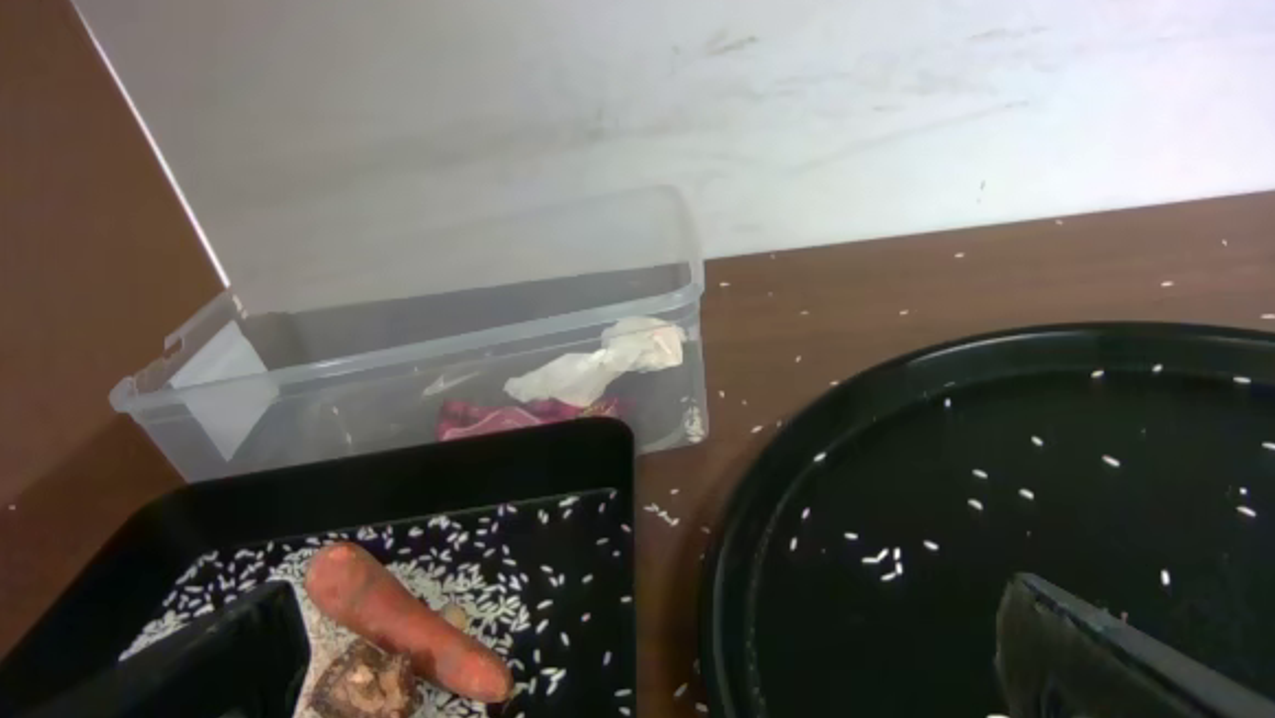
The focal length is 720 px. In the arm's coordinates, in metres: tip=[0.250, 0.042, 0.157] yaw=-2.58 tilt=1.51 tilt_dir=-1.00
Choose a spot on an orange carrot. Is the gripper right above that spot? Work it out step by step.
Orange carrot: at (358, 593)
Spot straight below the gripper: below the picture
Gap right in the picture ≈ -0.154 m
Gap up in the picture ≈ 0.149 m
Picture right, in the arm's axes = (cos(yaw), sin(yaw)) = (cos(-2.58), sin(-2.58)) = (-0.846, -0.533)
Picture up, in the arm's axes = (-sin(yaw), cos(yaw)) = (0.533, -0.846)
Move = gap right · picture right + gap up · picture up = -0.154 · (-0.846, -0.533) + 0.149 · (0.533, -0.846) = (0.210, -0.044) m
Goal = tip + move = (0.250, 0.042) + (0.210, -0.044) = (0.460, -0.002) m
Distance to move = √(0.210² + (-0.044)²) = 0.215 m
Lined up (within 0.02 m)? 0.215 ≥ 0.02, so no
